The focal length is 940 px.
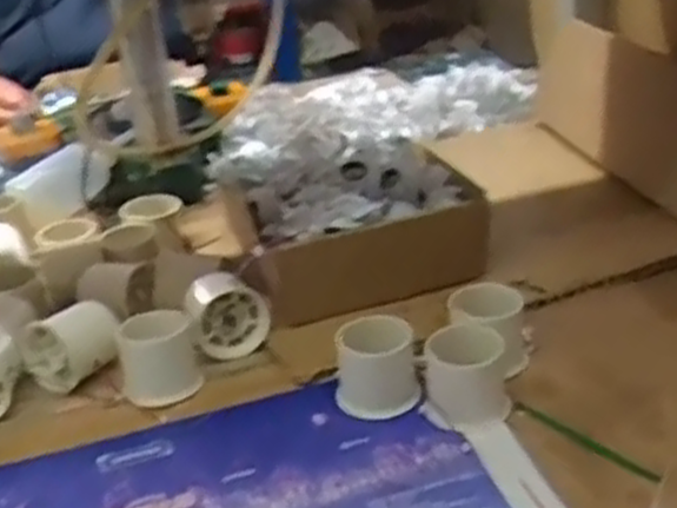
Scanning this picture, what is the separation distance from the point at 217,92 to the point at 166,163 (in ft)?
0.69

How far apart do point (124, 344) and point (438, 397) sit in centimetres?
22.5

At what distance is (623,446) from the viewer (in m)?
0.60

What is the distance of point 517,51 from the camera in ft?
7.79

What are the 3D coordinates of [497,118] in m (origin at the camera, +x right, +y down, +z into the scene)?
(0.197, -0.167, 1.151)

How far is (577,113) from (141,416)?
1.830ft

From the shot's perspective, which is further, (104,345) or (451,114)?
(451,114)

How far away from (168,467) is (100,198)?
0.43 meters

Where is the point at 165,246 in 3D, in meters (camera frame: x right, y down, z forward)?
(-0.149, -0.006, 0.807)

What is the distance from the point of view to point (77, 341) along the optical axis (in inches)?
26.66

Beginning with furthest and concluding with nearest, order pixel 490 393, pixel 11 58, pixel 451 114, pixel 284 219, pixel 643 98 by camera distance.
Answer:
1. pixel 11 58
2. pixel 451 114
3. pixel 643 98
4. pixel 284 219
5. pixel 490 393

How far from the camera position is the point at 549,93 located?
1.01 m

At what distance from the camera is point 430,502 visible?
1.848 feet

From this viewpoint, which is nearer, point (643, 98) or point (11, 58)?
point (643, 98)

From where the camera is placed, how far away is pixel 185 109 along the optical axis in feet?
3.75

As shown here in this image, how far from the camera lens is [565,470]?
1.912 feet

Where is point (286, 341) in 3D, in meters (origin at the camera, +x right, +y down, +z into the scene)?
(-0.039, 0.066, 0.708)

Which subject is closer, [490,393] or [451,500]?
[451,500]

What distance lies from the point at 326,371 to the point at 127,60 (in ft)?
1.35

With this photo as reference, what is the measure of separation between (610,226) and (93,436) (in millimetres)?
455

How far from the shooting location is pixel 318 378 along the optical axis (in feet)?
2.21

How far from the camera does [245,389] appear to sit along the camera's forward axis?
683 mm

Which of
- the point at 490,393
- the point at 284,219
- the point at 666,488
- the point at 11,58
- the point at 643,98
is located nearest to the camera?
the point at 666,488
